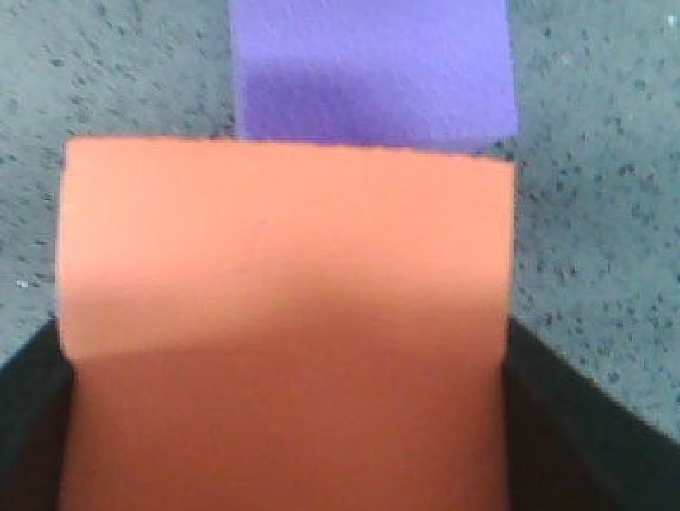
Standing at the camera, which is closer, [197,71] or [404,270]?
[404,270]

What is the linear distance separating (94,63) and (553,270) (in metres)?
0.144

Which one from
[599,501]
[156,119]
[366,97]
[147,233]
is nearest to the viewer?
[599,501]

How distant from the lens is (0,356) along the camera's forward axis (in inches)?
9.01

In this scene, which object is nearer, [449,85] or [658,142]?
[449,85]

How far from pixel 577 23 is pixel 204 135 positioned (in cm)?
11.5

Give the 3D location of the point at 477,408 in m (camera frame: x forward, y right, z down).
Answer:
(0.107, 0.017, 0.018)

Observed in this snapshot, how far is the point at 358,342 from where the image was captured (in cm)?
10.5

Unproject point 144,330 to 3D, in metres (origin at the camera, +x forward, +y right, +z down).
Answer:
(0.102, -0.024, 0.009)

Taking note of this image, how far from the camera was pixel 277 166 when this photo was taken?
104 mm

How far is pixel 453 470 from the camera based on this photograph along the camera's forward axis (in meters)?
0.107

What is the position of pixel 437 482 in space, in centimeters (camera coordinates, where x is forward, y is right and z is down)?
(10.6, 1.2, 2.7)

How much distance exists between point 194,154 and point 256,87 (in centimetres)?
8.1

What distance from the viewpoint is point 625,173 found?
0.253 metres

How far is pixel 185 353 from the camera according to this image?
103 mm

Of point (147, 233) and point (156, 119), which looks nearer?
point (147, 233)

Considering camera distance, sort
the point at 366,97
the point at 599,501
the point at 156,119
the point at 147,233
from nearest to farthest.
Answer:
1. the point at 599,501
2. the point at 147,233
3. the point at 366,97
4. the point at 156,119

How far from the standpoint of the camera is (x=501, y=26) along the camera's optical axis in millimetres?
187

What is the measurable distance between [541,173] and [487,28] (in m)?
0.073

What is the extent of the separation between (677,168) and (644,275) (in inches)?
1.30

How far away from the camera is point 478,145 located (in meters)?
0.191

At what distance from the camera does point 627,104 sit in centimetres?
25.3

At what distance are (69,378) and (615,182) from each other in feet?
0.631
